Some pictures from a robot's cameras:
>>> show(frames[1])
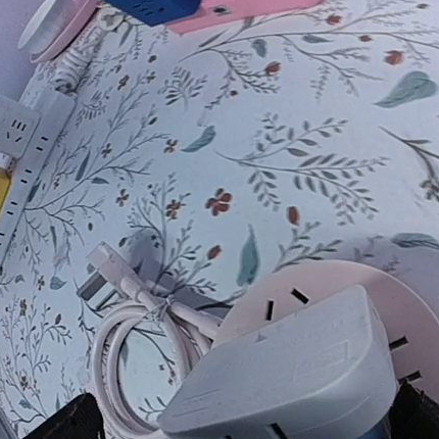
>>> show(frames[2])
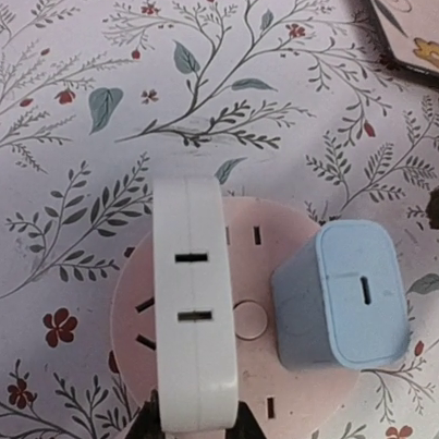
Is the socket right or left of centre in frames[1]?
left
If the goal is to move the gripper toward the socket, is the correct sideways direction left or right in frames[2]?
right
